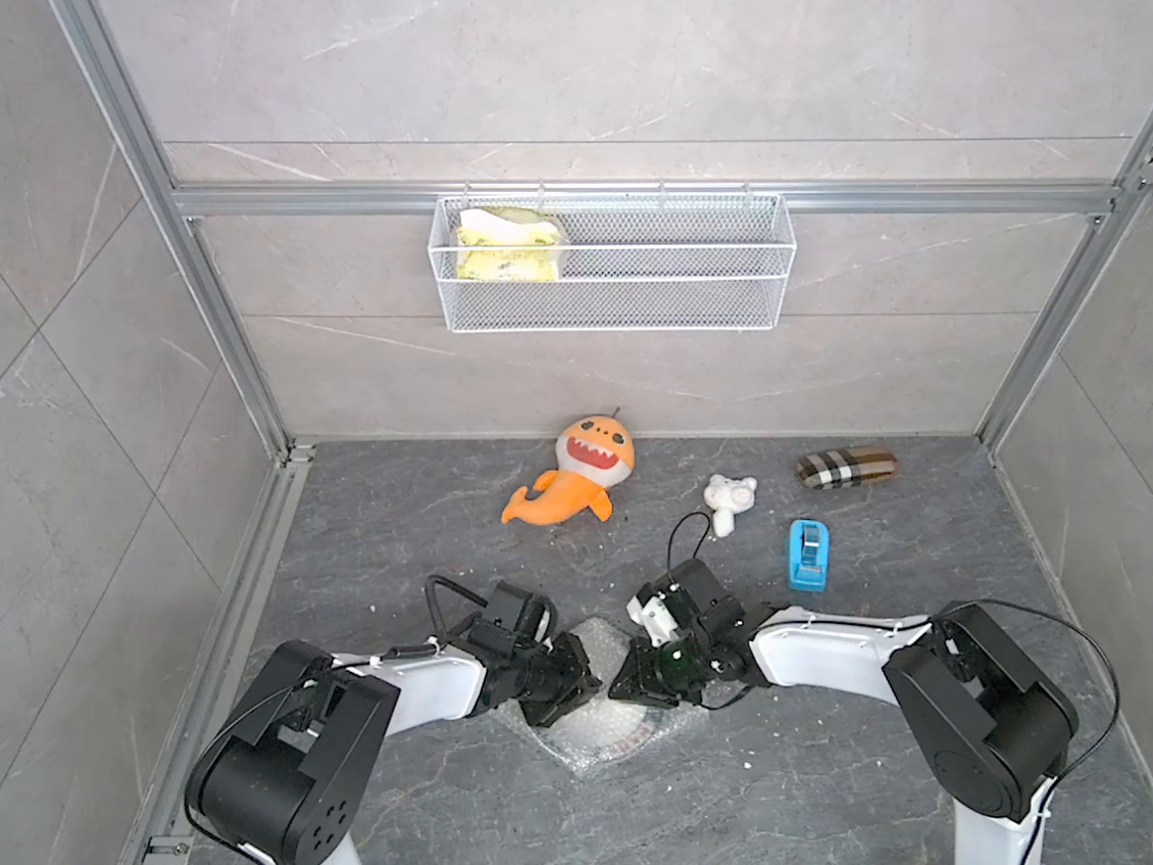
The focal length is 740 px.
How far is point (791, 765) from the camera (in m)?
0.889
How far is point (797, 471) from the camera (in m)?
1.157
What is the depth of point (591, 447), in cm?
110.3
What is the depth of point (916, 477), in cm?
118.4
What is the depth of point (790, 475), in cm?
117.7
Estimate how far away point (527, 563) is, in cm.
107.6
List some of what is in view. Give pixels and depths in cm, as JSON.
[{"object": "blue tape dispenser", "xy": [810, 537], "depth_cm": 104.5}, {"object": "small white figurine", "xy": [727, 497], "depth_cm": 110.9}, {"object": "plaid brown pouch", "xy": [837, 467], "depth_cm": 114.5}, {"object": "orange shark plush toy", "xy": [594, 453], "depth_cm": 109.3}]
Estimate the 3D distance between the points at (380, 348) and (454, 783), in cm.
64.0
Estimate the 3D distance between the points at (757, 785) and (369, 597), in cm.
56.8
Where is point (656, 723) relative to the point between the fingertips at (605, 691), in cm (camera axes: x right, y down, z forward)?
6.1, 3.2, -2.5
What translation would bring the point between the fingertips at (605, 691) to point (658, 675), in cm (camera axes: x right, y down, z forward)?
5.9, -4.0, -8.4
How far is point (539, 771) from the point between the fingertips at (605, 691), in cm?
12.3
